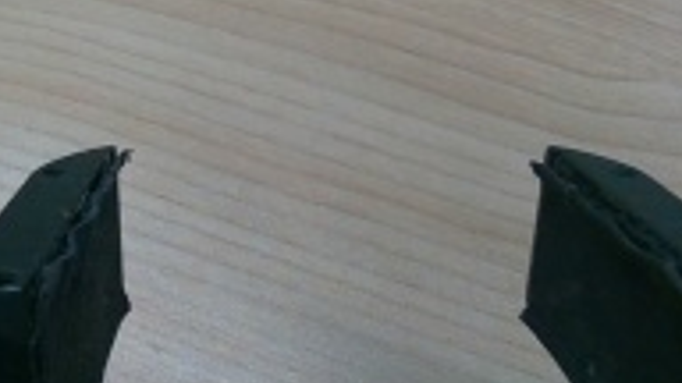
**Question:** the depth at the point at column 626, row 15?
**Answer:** The point at column 626, row 15 lies at roughly 18.8 cm from the camera.

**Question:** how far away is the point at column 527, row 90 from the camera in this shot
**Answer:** From where the picture was taken, the point at column 527, row 90 is about 17.4 cm away.

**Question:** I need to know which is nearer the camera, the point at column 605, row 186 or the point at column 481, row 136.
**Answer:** Out of the point at column 605, row 186 and the point at column 481, row 136, closest to the camera is the point at column 605, row 186.

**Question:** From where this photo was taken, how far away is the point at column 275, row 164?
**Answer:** From where the picture was taken, the point at column 275, row 164 is about 16.0 cm away.

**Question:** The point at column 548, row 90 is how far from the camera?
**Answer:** From the viewpoint of this photo, the point at column 548, row 90 is 17.5 cm away.

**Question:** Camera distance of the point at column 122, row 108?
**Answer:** The camera is separated from the point at column 122, row 108 by 16.5 cm.

